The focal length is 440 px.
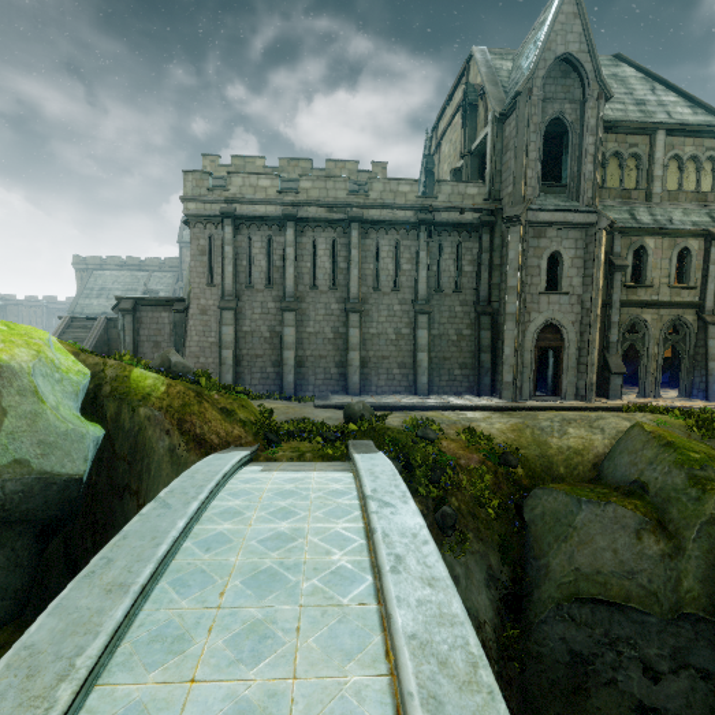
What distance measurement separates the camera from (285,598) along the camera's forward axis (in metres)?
4.62

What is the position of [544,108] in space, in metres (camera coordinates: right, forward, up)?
(8.68, 20.84, 11.51)

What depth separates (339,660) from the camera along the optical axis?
3.79m

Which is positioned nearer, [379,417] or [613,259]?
[379,417]

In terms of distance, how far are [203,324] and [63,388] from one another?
12625 millimetres

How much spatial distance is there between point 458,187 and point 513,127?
11.6 ft

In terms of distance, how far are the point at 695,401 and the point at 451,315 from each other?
12555mm

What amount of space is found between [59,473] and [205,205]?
1632cm

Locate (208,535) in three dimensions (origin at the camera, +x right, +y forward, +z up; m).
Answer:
(-2.06, 5.94, -2.46)

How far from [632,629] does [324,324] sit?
55.0 ft

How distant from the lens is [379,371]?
22432mm

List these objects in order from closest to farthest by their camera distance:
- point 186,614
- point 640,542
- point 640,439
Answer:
1. point 186,614
2. point 640,542
3. point 640,439

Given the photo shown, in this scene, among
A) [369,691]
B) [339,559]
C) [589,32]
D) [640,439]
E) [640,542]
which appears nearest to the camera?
[369,691]

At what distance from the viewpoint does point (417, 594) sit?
166 inches

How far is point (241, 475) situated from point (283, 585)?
175 inches

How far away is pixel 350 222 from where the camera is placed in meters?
21.9

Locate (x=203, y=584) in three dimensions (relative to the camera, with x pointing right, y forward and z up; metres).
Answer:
(-1.74, 4.82, -2.56)

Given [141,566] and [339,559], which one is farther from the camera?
[339,559]

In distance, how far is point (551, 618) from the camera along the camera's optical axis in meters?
10.9

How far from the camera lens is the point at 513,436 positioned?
15622 millimetres

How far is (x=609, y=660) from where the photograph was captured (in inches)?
407

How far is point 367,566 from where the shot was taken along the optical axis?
5241 mm

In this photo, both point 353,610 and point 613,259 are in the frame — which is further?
point 613,259
